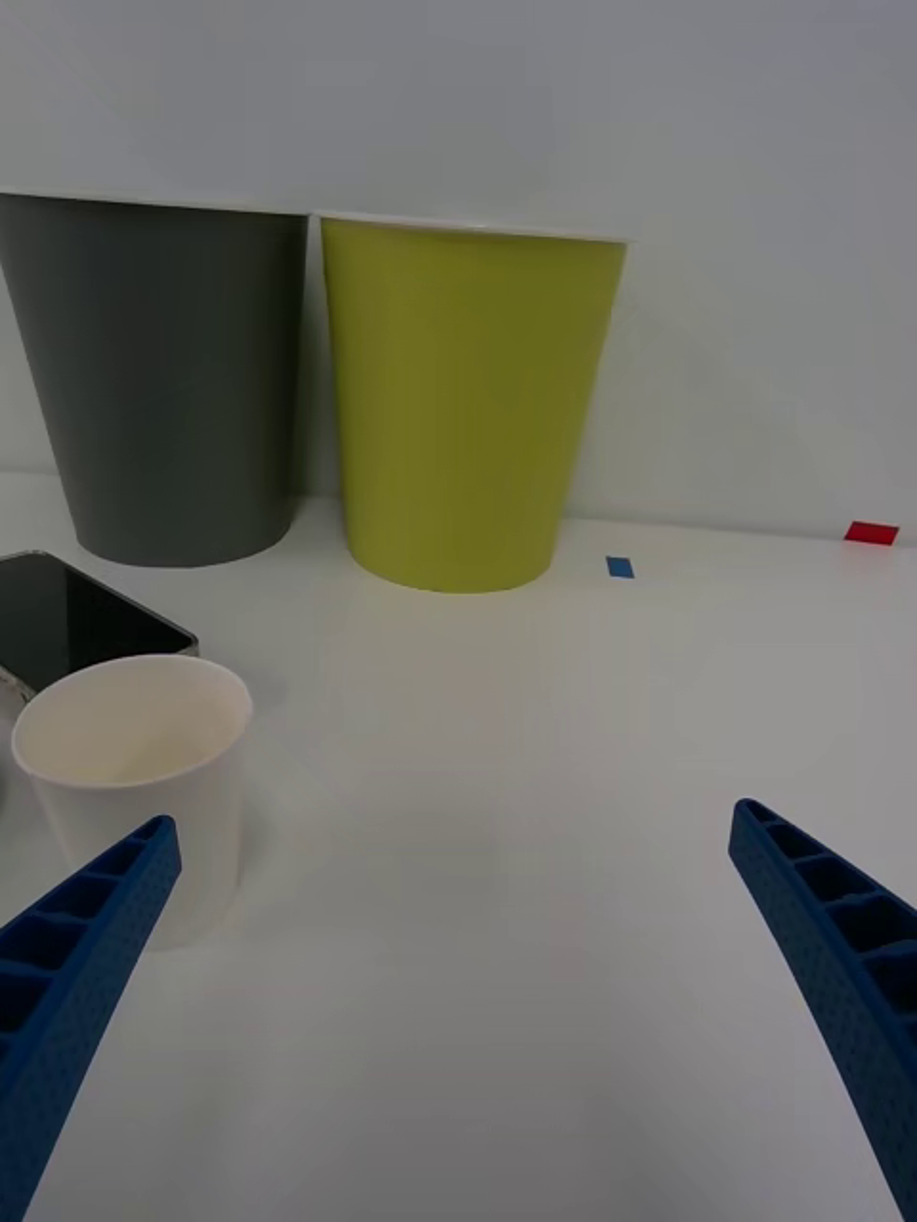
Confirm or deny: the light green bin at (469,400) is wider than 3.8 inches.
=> Yes.
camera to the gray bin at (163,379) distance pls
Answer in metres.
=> Around 0.450 metres.
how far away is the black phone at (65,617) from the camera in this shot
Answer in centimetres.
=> Around 37.8 centimetres.
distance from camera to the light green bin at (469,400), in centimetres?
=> Around 44.8 centimetres.
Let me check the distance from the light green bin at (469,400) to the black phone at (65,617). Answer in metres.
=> Around 0.253 metres.
